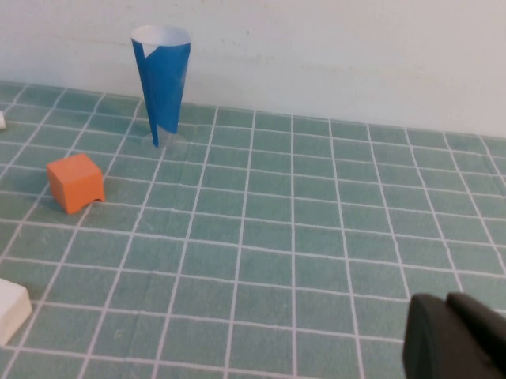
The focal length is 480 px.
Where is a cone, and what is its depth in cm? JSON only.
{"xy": [162, 84], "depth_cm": 46.9}
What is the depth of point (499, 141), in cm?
64.5
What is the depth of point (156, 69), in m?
0.453
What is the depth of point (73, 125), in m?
0.564
